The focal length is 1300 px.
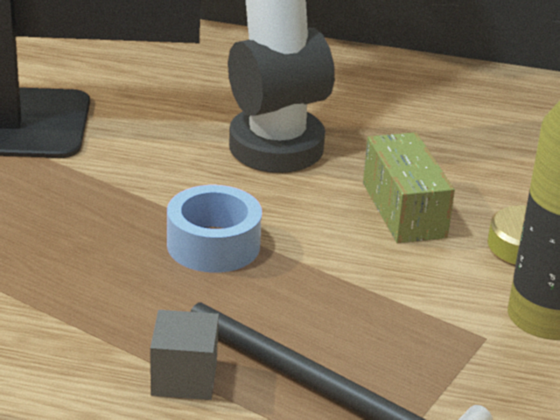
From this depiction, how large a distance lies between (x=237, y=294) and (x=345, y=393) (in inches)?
8.27

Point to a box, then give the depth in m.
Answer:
(408, 187), 1.491 m

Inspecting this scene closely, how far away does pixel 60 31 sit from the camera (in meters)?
1.627

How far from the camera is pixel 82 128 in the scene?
66.26 inches

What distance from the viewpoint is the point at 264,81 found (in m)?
1.560

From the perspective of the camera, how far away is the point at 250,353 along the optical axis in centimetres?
131.9

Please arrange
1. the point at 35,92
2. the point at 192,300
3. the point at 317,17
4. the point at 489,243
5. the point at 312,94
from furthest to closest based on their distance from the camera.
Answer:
the point at 317,17 > the point at 35,92 > the point at 312,94 > the point at 489,243 > the point at 192,300

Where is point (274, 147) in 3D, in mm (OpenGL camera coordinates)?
(-7, 78, -1618)

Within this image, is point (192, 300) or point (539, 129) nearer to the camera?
point (192, 300)

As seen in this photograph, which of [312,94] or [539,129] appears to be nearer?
[312,94]

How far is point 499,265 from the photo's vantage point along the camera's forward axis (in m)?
1.491

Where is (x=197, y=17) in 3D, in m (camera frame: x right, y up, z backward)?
(-0.103, 0.240, -1.620)

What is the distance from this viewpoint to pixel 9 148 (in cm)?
163.1

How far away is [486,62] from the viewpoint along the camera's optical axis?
1924 millimetres

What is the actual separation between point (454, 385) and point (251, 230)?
29.0cm

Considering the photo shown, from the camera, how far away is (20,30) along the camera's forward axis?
5.330 ft

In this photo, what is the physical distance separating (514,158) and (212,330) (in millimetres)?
594

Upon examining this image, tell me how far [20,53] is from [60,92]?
149mm
